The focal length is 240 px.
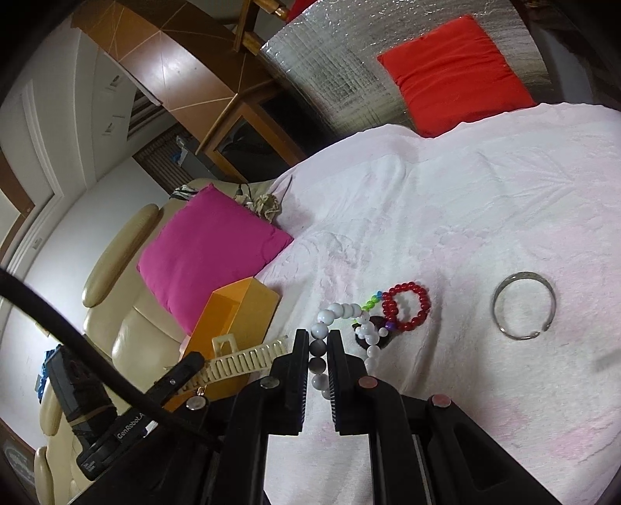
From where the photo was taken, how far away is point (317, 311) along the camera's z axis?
32.4 cm

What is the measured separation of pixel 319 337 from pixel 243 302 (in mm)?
253

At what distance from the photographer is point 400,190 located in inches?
15.31

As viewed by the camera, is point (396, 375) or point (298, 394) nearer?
point (298, 394)

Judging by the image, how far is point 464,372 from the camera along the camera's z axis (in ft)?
0.50

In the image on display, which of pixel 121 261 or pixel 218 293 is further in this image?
pixel 121 261

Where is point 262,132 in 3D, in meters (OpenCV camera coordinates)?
(-0.204, -0.555, 0.808)

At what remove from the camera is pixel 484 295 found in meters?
0.17

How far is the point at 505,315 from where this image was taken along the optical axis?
0.491 ft

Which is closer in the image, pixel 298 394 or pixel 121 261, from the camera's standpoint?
pixel 298 394

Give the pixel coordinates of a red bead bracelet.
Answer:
(406, 306)

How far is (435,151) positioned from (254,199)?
0.64 metres

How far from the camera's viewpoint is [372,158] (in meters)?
0.48

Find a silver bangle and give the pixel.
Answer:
[523,305]

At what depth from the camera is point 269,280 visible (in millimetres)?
503

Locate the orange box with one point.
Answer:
(236, 310)

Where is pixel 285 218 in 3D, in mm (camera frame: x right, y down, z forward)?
(-83, -158, 677)

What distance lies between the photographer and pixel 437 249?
0.807 ft

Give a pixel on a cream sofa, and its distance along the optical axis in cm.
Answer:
[124,333], 58.1 cm

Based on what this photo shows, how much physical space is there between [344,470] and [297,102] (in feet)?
3.77

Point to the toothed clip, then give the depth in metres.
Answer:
(248, 356), 0.215 metres

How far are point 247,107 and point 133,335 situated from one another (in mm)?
896

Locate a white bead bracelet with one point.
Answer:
(342,310)
